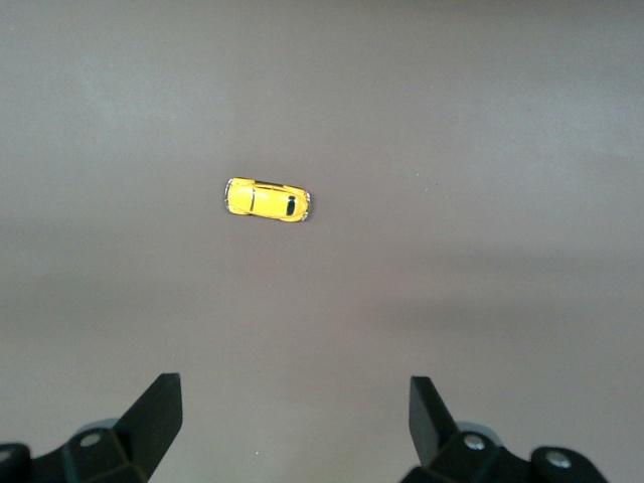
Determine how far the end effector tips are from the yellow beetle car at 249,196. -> Roughly 367 mm.
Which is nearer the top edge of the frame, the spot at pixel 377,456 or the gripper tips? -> The gripper tips.
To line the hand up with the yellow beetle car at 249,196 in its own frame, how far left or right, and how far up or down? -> Left 83 mm, up 80 mm.
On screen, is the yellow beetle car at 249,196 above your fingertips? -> Yes.
